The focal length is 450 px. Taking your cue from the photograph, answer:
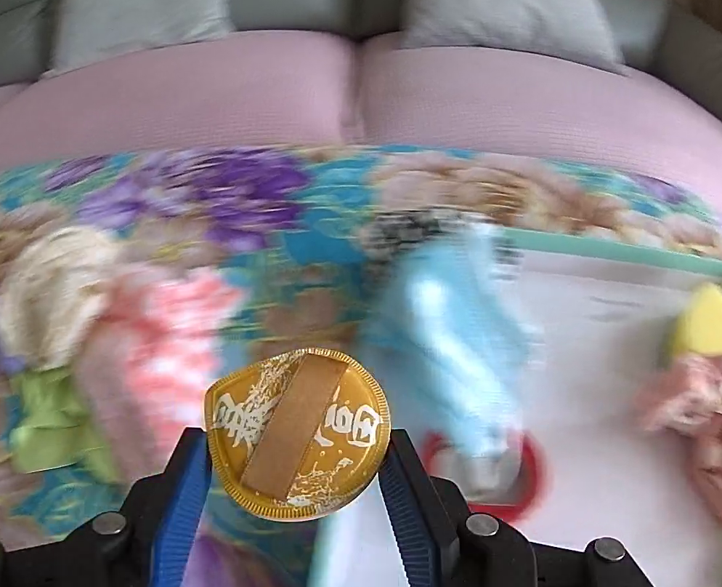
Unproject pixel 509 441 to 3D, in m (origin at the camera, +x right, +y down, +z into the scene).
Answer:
(0.066, 0.062, 0.180)

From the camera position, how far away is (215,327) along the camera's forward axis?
240mm

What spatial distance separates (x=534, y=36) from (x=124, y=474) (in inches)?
32.18

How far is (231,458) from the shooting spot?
4.20 inches

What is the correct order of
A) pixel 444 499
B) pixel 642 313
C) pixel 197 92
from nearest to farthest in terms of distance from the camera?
pixel 444 499 → pixel 642 313 → pixel 197 92

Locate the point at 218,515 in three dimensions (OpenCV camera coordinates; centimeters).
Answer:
(-6.1, 9.8, 17.4)

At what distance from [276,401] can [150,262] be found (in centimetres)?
21.4

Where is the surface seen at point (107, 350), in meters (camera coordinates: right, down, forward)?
(-0.115, 0.026, 0.180)

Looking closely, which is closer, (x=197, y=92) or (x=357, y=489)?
(x=357, y=489)

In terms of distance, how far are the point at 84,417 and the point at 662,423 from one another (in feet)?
0.958

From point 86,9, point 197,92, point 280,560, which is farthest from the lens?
point 86,9

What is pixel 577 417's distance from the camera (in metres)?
0.205

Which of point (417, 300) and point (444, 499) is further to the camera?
point (417, 300)

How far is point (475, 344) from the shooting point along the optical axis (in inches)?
7.52

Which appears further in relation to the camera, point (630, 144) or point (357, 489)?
point (630, 144)

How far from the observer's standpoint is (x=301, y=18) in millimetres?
808

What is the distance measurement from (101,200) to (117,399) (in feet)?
0.797

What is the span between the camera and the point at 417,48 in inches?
26.15

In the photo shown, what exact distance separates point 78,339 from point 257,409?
135mm

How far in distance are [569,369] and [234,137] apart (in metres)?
0.380

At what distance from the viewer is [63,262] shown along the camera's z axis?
8.36 inches

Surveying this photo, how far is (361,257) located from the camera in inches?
11.47

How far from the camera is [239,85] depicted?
0.524 m
